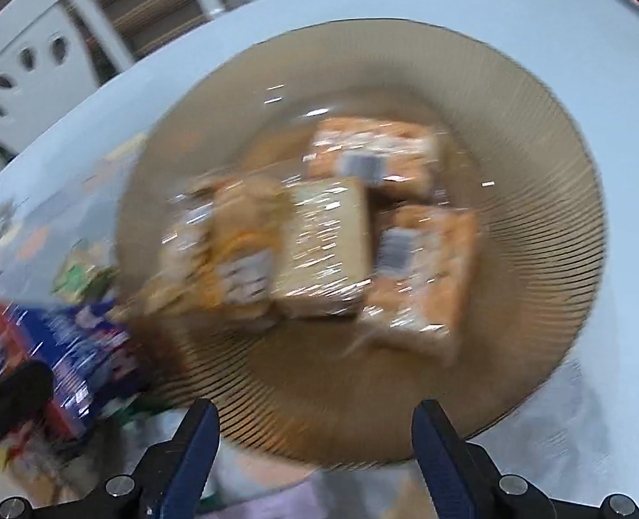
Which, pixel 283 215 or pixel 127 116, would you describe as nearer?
pixel 283 215

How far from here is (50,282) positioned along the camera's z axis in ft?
0.995

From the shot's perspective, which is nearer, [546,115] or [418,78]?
[546,115]

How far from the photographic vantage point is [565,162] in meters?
0.174

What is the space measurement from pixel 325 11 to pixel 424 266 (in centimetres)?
34.5

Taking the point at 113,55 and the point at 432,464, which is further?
the point at 113,55

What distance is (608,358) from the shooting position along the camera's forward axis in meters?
0.190

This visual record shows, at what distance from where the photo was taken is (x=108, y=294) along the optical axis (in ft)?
0.918

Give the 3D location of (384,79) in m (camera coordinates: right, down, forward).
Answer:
(0.046, -0.129, 0.257)

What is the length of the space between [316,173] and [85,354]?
0.170m

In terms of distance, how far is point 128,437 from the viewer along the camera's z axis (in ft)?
0.739

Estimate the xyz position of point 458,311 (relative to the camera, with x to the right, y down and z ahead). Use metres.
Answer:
(0.068, 0.024, 0.182)

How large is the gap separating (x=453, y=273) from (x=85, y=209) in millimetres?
332

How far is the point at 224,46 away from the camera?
394 mm

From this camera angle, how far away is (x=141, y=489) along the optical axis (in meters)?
0.068

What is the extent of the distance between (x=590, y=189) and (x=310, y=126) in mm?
195

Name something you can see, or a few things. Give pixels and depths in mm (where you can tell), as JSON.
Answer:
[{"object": "large amber glass plate", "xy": [530, 366]}, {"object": "biscuit bag", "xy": [237, 252], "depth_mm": 205}, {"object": "orange packet", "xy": [419, 271], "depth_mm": 193}, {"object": "pale packet", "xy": [323, 245], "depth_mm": 214}]

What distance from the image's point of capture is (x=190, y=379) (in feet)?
0.609
